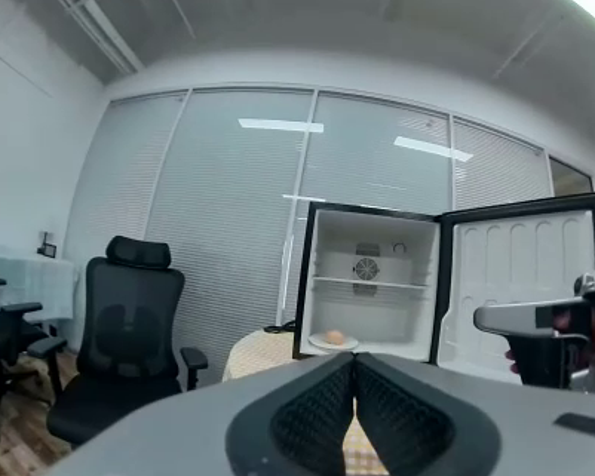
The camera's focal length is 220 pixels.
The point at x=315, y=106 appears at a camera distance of 158.5 centimeters.
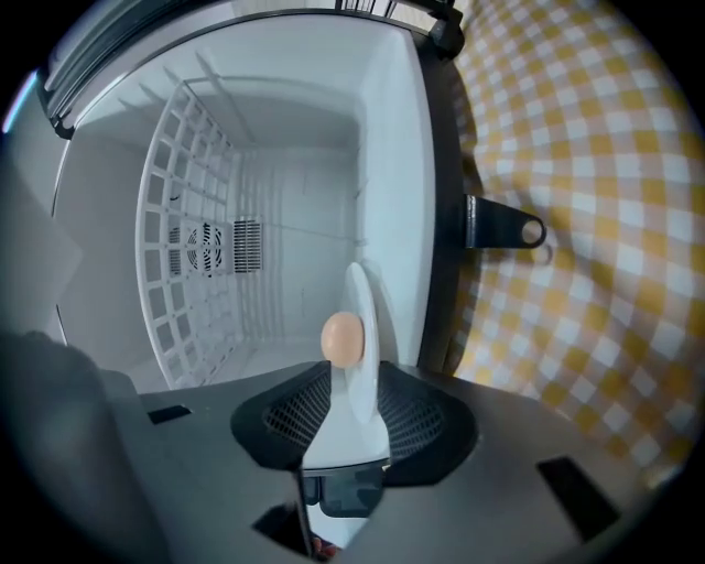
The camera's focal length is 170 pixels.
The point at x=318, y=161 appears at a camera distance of 24.3 centimeters.
